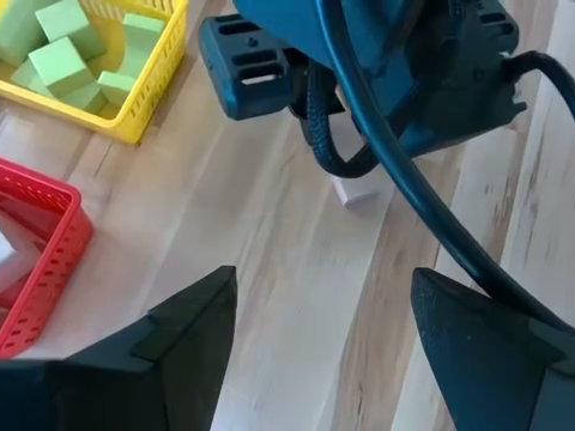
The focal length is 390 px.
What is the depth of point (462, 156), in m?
0.30
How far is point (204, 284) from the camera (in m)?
0.09
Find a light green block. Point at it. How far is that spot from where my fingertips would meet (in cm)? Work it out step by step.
Where the fingertips would meet: at (333, 286), depth ≈ 11.0 cm
Light green block: at (64, 22), depth ≈ 27.4 cm
Forward = object depth − fingertip depth = 27.4 − 11.0 = 16.4 cm
Right of the fingertips ≈ -17.7 cm
Down from the fingertips ≈ -16.0 cm
Straight-line distance = √(forward² + right² + down²) = √(16.4² + (-17.7)² + (-16.0)²) = 29.0 cm
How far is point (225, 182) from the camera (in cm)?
28.2
